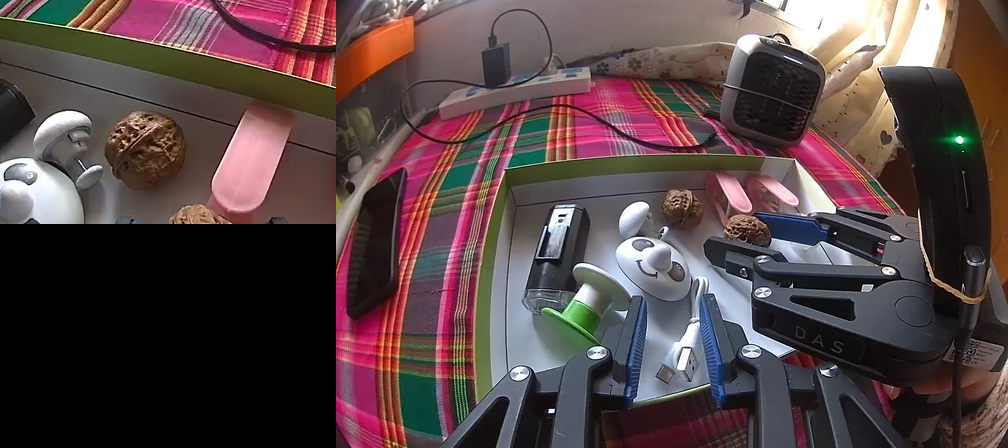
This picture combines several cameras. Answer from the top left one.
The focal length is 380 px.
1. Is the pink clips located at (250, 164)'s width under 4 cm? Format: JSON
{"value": true}
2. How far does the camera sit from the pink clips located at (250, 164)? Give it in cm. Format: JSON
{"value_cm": 12.2}
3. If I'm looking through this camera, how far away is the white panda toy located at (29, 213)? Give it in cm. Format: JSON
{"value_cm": 11.7}
